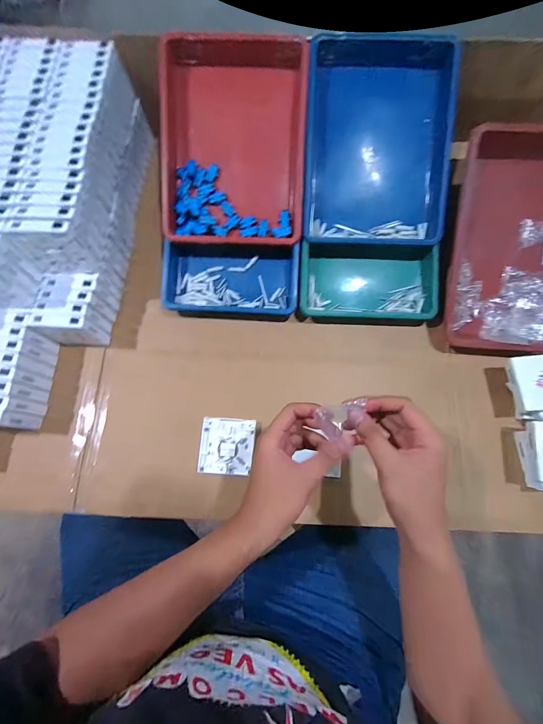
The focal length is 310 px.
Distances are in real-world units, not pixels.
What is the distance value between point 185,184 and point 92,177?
0.481 feet

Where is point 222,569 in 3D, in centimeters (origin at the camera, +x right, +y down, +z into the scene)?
(-4.9, 20.5, 30.6)

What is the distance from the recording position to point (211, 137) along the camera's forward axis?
0.54m

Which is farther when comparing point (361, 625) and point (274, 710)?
point (361, 625)

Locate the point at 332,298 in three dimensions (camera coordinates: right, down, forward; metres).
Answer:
(0.114, -0.118, 0.576)

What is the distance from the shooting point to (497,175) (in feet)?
1.65

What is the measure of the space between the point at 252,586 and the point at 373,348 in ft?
1.47

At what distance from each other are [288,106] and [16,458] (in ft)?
2.41

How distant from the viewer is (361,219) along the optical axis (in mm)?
569

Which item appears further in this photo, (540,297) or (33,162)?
(540,297)

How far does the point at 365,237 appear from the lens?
21.63 inches

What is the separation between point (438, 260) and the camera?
1.758 feet

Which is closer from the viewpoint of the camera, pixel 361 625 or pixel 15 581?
pixel 361 625

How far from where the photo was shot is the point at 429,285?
0.55 meters

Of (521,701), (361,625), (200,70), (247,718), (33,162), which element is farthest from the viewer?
(521,701)

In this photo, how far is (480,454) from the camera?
19.69 inches

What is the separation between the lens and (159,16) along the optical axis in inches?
74.39

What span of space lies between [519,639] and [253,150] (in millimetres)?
1710

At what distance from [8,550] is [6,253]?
119.0 cm

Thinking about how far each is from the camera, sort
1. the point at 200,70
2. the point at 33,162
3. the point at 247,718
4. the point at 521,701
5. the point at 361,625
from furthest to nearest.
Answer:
1. the point at 521,701
2. the point at 200,70
3. the point at 33,162
4. the point at 361,625
5. the point at 247,718

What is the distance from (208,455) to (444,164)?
2.034ft

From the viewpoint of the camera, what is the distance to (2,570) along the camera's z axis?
1.07m

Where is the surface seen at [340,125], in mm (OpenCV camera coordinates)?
(121, -415, 542)
